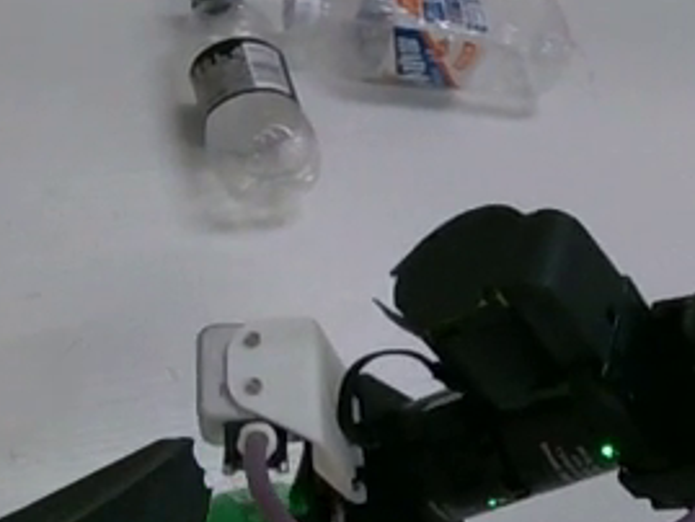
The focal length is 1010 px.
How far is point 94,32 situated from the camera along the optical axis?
0.661m

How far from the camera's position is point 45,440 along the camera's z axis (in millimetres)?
521

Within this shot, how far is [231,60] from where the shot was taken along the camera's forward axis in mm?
608

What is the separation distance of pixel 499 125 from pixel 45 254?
32.4 centimetres

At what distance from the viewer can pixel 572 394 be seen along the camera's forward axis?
1.130ft

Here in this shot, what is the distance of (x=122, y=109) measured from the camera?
0.637 m

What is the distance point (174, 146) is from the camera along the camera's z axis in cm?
63.5

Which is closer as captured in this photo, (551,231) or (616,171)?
(551,231)

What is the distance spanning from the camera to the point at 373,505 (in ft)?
1.334

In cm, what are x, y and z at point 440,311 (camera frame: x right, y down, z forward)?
(3.2, 1.7, 34.6)

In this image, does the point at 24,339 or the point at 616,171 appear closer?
the point at 24,339

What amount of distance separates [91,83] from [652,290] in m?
0.385

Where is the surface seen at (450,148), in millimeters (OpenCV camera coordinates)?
(72, -77, 704)

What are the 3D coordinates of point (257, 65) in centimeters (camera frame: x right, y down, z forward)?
(-4.9, -11.1, 61.0)

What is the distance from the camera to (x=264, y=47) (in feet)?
2.043

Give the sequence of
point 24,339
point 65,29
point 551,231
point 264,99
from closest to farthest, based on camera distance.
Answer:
point 551,231
point 24,339
point 264,99
point 65,29

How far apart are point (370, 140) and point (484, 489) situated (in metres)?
0.339

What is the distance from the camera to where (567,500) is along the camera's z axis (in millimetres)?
588

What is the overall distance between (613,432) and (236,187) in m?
0.336

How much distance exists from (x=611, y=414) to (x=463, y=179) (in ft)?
1.212

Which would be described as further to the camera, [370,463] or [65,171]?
[65,171]

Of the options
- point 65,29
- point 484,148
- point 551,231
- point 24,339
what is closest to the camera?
point 551,231

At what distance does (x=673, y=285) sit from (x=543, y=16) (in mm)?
211
